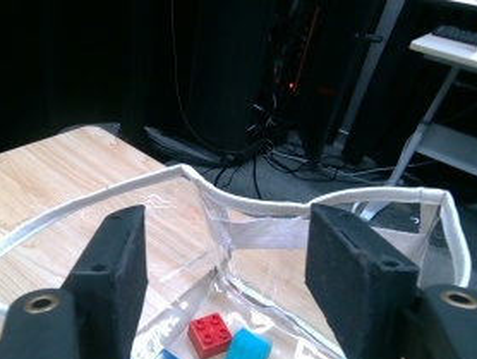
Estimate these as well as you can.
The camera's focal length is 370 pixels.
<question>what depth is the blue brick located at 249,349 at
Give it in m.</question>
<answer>0.330 meters</answer>
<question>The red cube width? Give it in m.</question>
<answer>0.033 meters</answer>
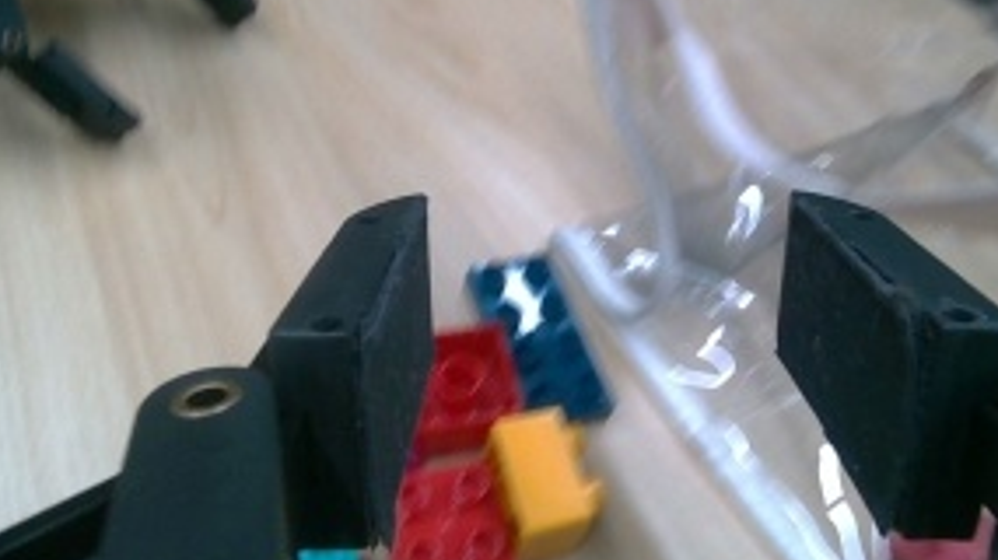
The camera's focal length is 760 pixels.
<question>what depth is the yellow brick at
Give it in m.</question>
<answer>0.198 meters</answer>
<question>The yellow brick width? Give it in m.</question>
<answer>0.020 meters</answer>
